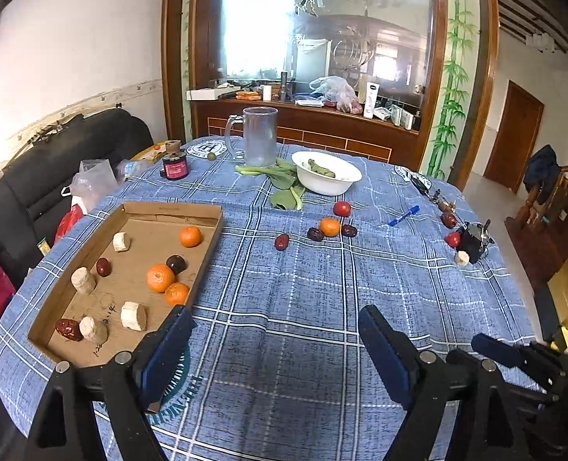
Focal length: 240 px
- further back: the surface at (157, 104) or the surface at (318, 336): the surface at (157, 104)
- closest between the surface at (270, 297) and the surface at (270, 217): the surface at (270, 297)
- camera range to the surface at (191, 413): 16.4 cm
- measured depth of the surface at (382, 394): 19.1 cm
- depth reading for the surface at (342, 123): 93.9 cm
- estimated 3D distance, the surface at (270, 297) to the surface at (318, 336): 7.6 cm
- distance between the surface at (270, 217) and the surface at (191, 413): 32.5 cm
